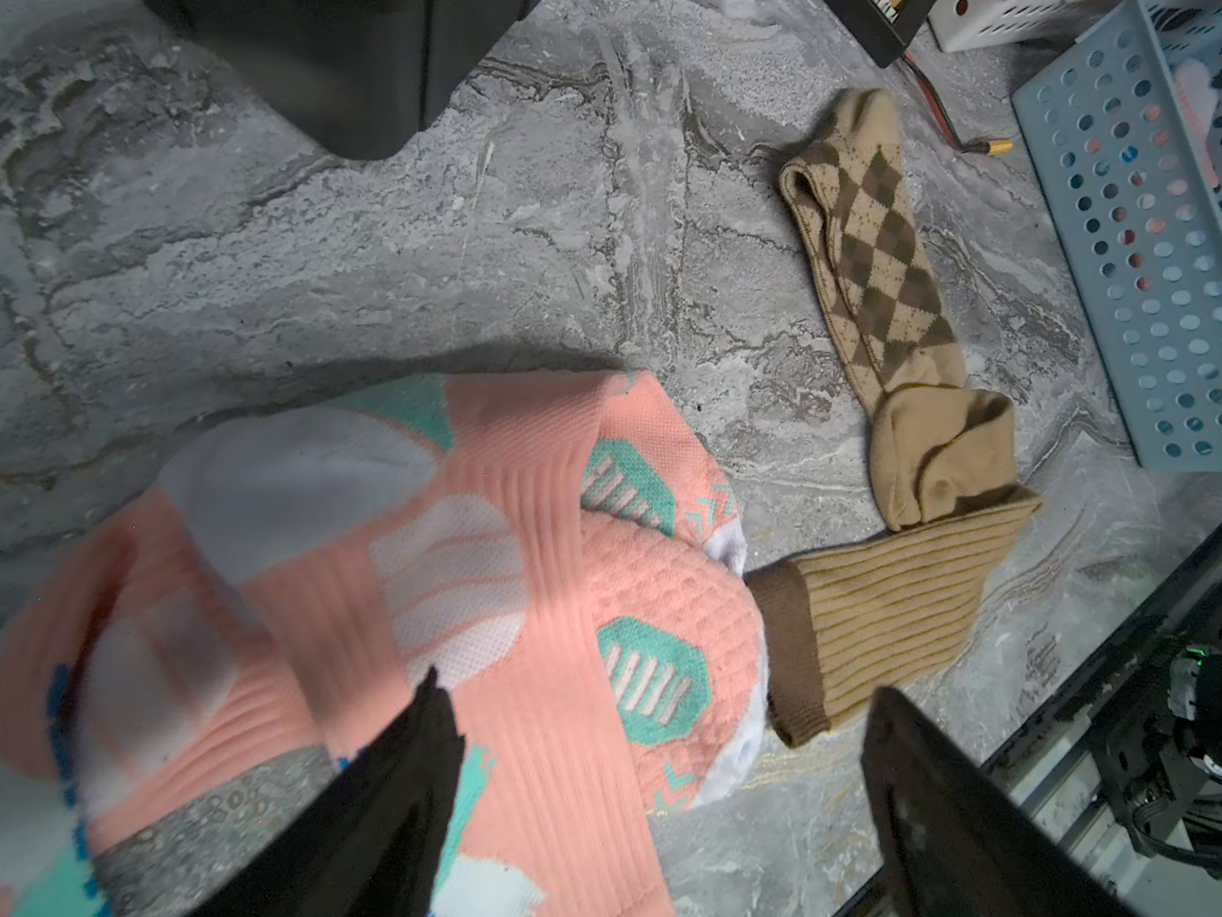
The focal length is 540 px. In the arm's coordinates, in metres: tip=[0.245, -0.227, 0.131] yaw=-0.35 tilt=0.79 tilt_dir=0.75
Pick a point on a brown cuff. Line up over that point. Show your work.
Brown cuff: pixel (791, 648)
Going straight down, the gripper lands at: (544, 634)
Error right in the image ≈ 0.114 m
Error up in the image ≈ -0.016 m
Image right, in the arm's axes = (cos(yaw), sin(yaw)) = (cos(-0.35), sin(-0.35)) = (0.939, -0.343)
Image up, in the arm's axes = (-sin(yaw), cos(yaw)) = (0.343, 0.939)
Move = error right × image right + error up × image up = 0.114 × (0.939, -0.343) + (-0.016) × (0.343, 0.939) = (0.102, -0.054) m
Goal = tip + move = (0.245, -0.227) + (0.102, -0.054) = (0.347, -0.281) m
Distance to move = √(0.102² + (-0.054)²) = 0.115 m
Lined up before the move (within 0.02 m)? 0.115 ≥ 0.02, so no
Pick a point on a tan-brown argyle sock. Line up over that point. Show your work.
Tan-brown argyle sock: pixel (883, 258)
Going straight down, the gripper lands at: (544, 634)
Error right in the image ≈ 0.180 m
Error up in the image ≈ 0.170 m
Image right, in the arm's axes = (cos(yaw), sin(yaw)) = (cos(-0.35), sin(-0.35)) = (0.939, -0.343)
Image up, in the arm's axes = (-sin(yaw), cos(yaw)) = (0.343, 0.939)
Move = error right × image right + error up × image up = 0.180 × (0.939, -0.343) + 0.170 × (0.343, 0.939) = (0.227, 0.098) m
Goal = tip + move = (0.245, -0.227) + (0.227, 0.098) = (0.472, -0.129) m
Distance to move = √(0.227² + 0.098²) = 0.247 m
Lined up before the move (within 0.02 m)? 0.247 ≥ 0.02, so no
